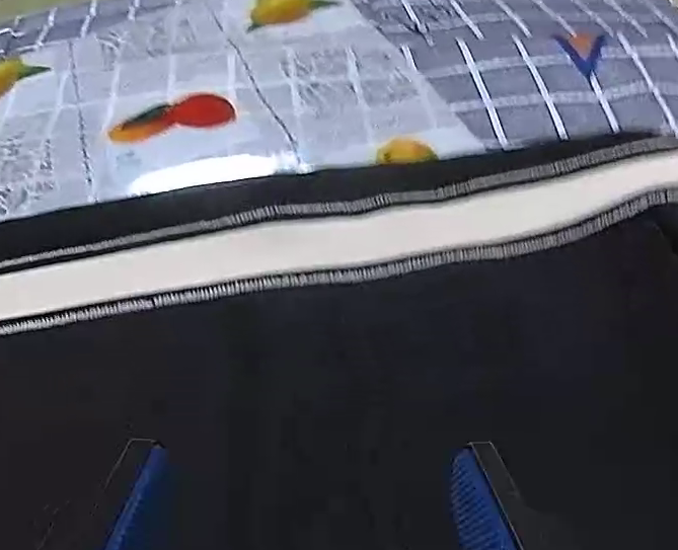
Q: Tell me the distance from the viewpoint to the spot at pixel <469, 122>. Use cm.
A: It's roughly 38.6 centimeters from the lens.
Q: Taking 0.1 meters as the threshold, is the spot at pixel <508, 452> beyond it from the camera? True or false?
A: true
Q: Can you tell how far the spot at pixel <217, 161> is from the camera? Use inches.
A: About 14.1 inches.
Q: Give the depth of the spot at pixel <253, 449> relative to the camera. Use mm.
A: The depth is 238 millimeters.
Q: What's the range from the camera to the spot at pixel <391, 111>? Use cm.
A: It's roughly 39.2 centimeters from the lens.
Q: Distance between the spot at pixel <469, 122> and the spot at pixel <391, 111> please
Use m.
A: 0.050 meters
